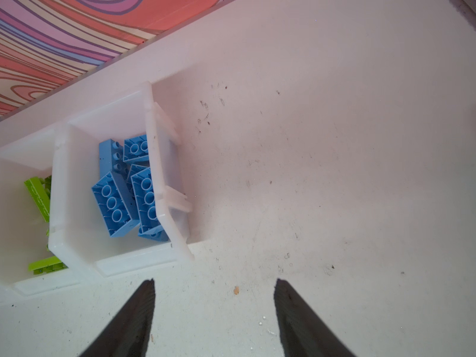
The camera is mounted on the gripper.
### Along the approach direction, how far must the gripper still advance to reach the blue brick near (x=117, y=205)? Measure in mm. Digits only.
126

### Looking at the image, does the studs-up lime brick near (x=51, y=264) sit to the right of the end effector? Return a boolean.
false

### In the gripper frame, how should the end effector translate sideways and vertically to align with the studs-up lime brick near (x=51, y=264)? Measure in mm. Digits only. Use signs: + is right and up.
(-196, -113)

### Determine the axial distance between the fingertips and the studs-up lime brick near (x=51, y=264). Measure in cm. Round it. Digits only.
12

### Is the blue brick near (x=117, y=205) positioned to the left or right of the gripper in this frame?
left

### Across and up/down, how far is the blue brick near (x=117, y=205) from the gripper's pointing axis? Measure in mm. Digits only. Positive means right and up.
(-103, -39)

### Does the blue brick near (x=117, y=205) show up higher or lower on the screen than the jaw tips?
higher

